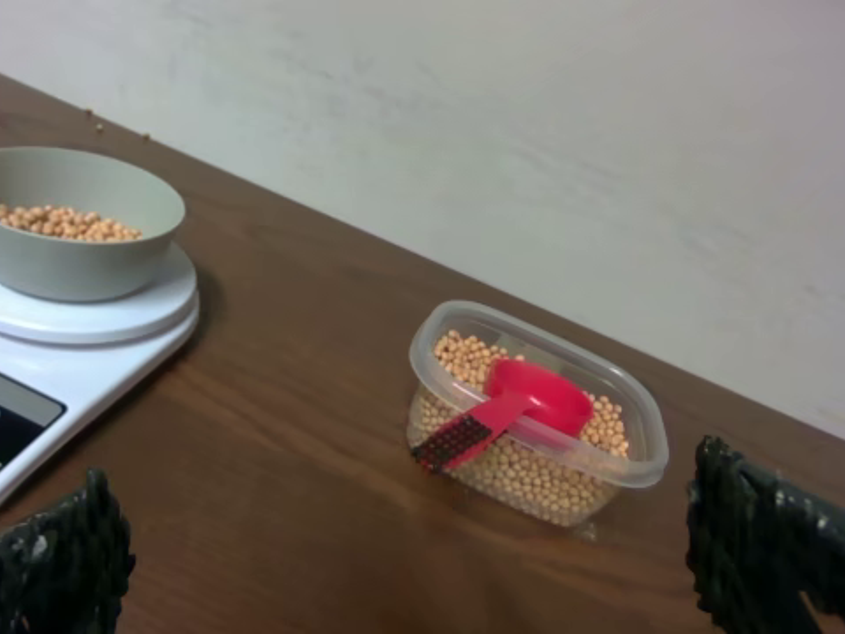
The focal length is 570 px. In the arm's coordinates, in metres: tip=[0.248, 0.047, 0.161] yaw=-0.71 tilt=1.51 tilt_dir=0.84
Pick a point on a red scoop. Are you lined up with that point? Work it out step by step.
Red scoop: at (530, 393)
Where the gripper would land, going straight down: below the picture
Gap right in the picture: about 0.113 m
Gap up in the picture: about 0.200 m
Picture right, in the arm's axes = (cos(yaw), sin(yaw)) = (cos(-0.71), sin(-0.71)) = (0.758, -0.652)
Picture up, in the arm's axes = (-sin(yaw), cos(yaw)) = (0.652, 0.758)
Move = gap right * picture right + gap up * picture up = 0.113 * (0.758, -0.652) + 0.200 * (0.652, 0.758) = (0.216, 0.078) m
Goal = tip + move = (0.248, 0.047) + (0.216, 0.078) = (0.464, 0.125) m
Distance to move = sqrt(0.216^2 + 0.078^2) = 0.230 m
Lined up (within 0.02 m)? 0.230 >= 0.02, so no
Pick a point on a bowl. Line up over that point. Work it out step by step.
Bowl: at (62, 270)
Where the gripper would land, going straight down: below the picture
Gap right in the picture: about -0.145 m
Gap up in the picture: about 0.197 m
Picture right, in the arm's axes = (cos(yaw), sin(yaw)) = (cos(-0.71), sin(-0.71)) = (0.758, -0.652)
Picture up, in the arm's axes = (-sin(yaw), cos(yaw)) = (0.652, 0.758)
Move = gap right * picture right + gap up * picture up = -0.145 * (0.758, -0.652) + 0.197 * (0.652, 0.758) = (0.019, 0.244) m
Goal = tip + move = (0.248, 0.047) + (0.019, 0.244) = (0.267, 0.291) m
Distance to move = sqrt(0.019^2 + 0.244^2) = 0.245 m
Already lined up (within 0.02 m)? 0.245 >= 0.02, so no
